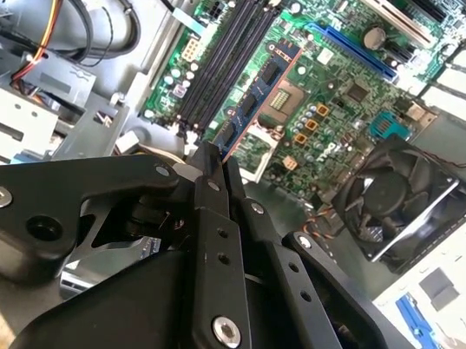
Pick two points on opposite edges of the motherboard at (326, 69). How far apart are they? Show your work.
Actual span ≈ 25.0 cm
Endpoints: (201, 1), (427, 124)
Span in pixels = sqrt((427 - 201)^2 + (124 - 1)^2) = 257 px
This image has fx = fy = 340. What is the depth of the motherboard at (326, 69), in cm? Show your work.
Distance = focal length * actual span / span in pixels = 340 * 25.0 / 257 = 33.1 cm
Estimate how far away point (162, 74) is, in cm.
33.9
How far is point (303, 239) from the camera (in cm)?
11.5
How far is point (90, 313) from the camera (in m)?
0.061
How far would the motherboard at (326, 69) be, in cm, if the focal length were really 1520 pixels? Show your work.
Distance = focal length * actual span / span in pixels = 1520 * 25.0 / 257 = 147.9 cm
